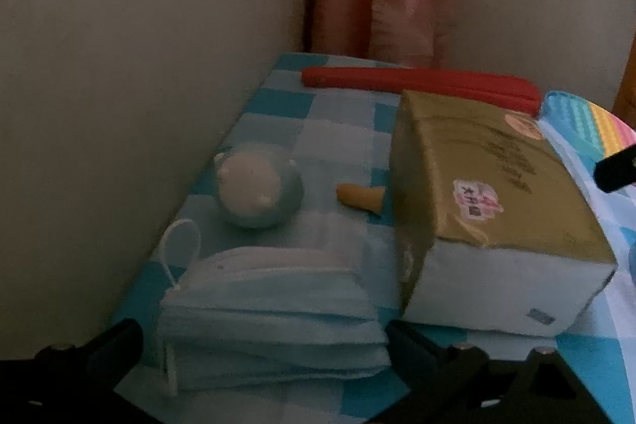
In the real world, how wide is the small round plush toy? 0.044 m
Camera-wise, the small round plush toy or the checked tablecloth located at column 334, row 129, which is closer? the small round plush toy
How far back from the lens is the gold tissue pack? 0.128 m
